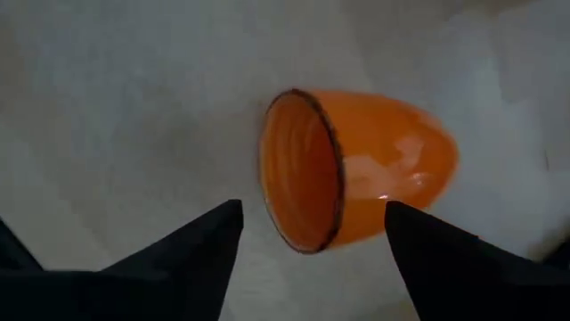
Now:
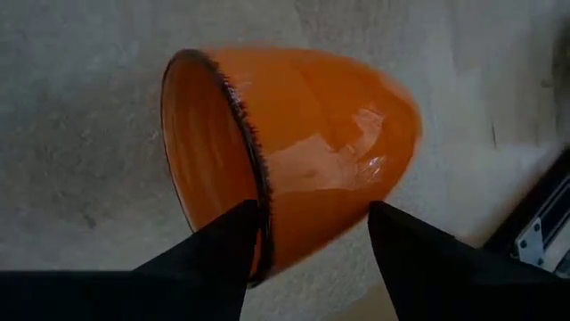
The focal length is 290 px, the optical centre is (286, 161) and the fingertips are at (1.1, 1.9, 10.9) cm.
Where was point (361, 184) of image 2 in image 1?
[406, 191]
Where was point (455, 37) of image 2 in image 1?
[502, 76]
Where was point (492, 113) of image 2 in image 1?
[544, 142]
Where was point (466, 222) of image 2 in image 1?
[517, 243]
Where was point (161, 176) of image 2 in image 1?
[251, 179]
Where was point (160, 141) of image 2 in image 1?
[256, 153]
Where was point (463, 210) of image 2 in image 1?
[514, 232]
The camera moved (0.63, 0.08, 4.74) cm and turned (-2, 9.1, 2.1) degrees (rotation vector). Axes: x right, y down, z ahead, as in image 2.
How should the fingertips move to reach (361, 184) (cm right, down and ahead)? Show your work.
In image 1: (406, 191)
Lens distortion: small, but there's too little parallax to triangulate reliably
Depth by eye ≈ 9.5 cm
Right of the camera = (x - centre x) · depth / focal length = (361 - 286) · 9.5 / 290 = 2.5 cm
Down from the camera = (y - centre y) · depth / focal length = (184 - 161) · 9.5 / 290 = 0.8 cm
Offset = (right, down, depth) - fingertips = (2.5, 0.8, 9.5) - (1.1, 1.9, 10.9) = (1.4, -1.1, -1.4) cm
Is that point where the fingertips would close? maybe
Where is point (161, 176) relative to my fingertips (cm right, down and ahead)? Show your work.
In image 1: (251, 179)
Lens distortion: small
Corrected for the turn = (251, 179) rotated by (2, -9.1, -2.1) degrees = (204, 171)
Disparity in x = 204 - 161 = 43 px
Pixels from centre = 204 - 286 = -82 px
Depth = (focal length · move right - pixels from centre · move ahead) / disparity = (290 · 0.63 - (-82) · 4.74) / 43 = (182.7 - (-388.68)) / 43 = 571.38 / 43 = 13.3 cm
Right of the camera = (x - centre x) · depth / focal length = (161 - 286) · 13.3 / 290 = -5.7 cm
Down from the camera = (y - centre y) · depth / focal length = (176 - 161) · 13.3 / 290 = 0.7 cm
Offset = (right, down, depth) - fingertips = (-5.7, 0.7, 13.3) - (1.1, 1.9, 10.9) = (-6.8, -1.2, 2.4) cm
Is that point where the fingertips would close? no
